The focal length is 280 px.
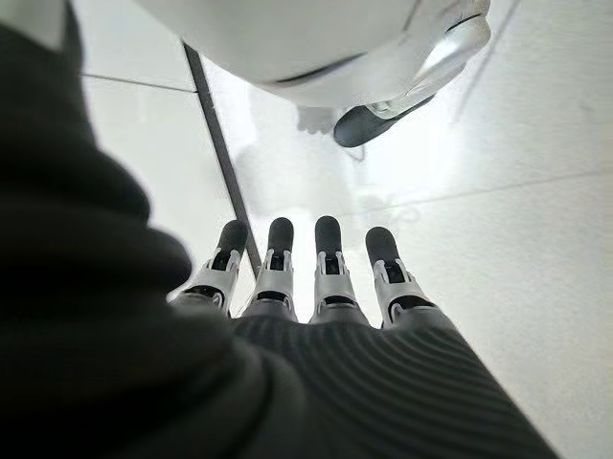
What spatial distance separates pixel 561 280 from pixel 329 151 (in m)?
0.484

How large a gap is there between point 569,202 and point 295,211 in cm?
47.3

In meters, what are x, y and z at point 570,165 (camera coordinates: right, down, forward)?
(0.465, -0.106, 0.451)

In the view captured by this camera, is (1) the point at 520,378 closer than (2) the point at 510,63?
No

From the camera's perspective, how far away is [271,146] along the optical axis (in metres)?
0.579

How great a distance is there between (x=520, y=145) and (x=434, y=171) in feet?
0.427

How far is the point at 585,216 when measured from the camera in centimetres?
46.6

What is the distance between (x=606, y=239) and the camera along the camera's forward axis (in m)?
0.466

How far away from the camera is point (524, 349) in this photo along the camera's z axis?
0.574 metres

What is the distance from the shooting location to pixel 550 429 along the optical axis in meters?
0.616

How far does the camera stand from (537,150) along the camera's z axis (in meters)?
0.458

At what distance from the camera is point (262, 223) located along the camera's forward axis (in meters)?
0.640

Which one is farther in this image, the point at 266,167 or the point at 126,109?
the point at 266,167

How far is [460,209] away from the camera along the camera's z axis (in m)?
0.522

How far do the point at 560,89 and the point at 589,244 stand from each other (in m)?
0.266

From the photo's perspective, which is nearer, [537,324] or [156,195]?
[156,195]

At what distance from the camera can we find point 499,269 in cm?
53.7

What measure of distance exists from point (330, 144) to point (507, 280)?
42.3cm

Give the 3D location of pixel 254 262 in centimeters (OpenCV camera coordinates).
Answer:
(-5.9, 6.7, 61.1)

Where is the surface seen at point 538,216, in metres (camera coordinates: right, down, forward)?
(0.444, -0.026, 0.489)

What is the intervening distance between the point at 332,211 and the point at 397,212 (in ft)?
0.406
